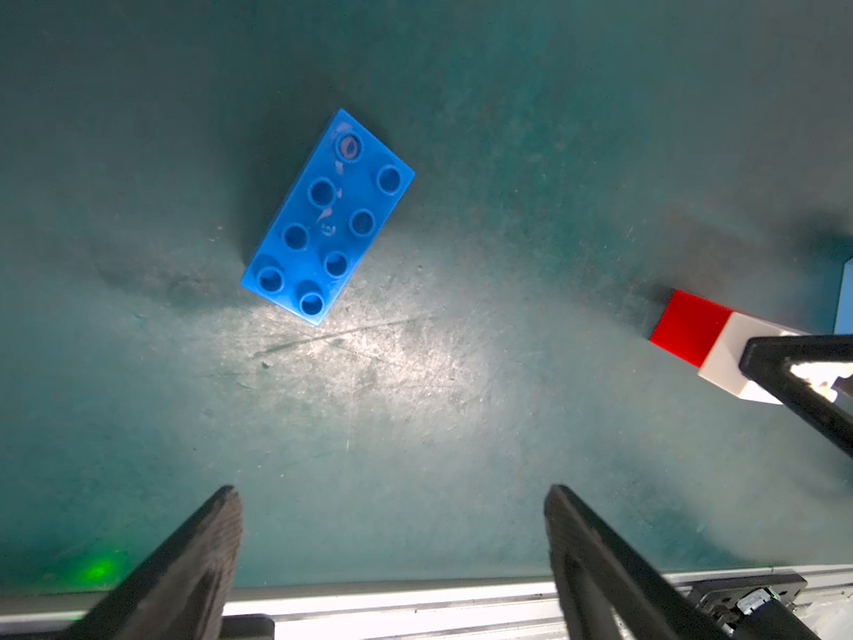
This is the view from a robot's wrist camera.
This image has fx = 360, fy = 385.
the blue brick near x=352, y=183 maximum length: 6.1 centimeters
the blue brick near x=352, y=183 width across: 3.0 centimeters
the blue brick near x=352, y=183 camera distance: 11.7 centimeters
